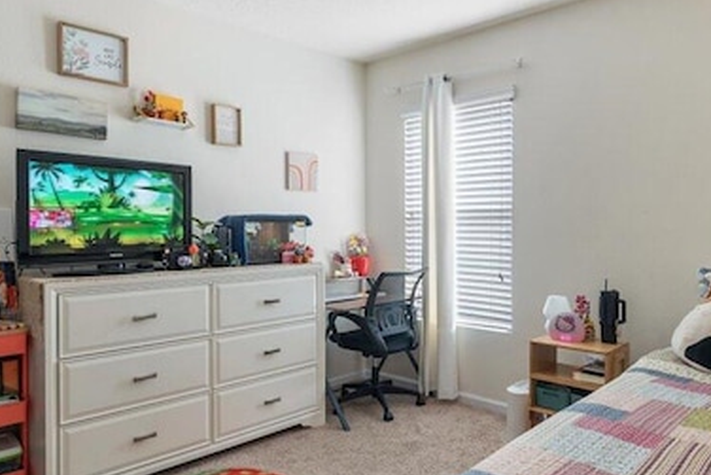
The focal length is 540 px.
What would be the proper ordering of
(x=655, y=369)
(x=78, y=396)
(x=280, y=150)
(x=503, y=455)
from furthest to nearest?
(x=280, y=150) > (x=78, y=396) > (x=655, y=369) > (x=503, y=455)

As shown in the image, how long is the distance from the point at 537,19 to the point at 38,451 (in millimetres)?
3522

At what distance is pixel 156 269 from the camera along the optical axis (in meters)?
2.99

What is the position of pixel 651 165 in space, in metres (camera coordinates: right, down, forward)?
(1.64, -0.40, 2.80)

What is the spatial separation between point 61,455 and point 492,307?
254 cm

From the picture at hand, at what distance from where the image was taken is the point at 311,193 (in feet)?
13.5

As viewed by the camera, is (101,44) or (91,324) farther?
(101,44)

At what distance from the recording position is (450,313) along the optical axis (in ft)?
12.5

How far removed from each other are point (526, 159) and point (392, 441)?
1922 mm

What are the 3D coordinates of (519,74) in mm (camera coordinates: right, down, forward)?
(1083, -1070, 3392)

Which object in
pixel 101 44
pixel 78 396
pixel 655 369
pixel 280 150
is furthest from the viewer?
pixel 280 150

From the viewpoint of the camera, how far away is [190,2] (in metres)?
3.29

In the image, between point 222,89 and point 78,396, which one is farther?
point 222,89

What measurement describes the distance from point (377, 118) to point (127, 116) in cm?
188

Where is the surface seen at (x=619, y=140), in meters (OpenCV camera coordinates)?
(1.53, -0.56, 2.93)

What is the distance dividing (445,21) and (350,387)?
2615mm

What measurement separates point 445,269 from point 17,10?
9.41ft

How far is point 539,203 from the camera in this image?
332 centimetres

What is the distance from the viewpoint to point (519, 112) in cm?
340

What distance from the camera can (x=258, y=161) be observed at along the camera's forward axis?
3807mm

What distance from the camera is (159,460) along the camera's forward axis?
9.24 feet

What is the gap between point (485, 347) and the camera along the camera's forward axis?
12.1ft

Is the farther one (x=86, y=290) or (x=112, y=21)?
(x=112, y=21)
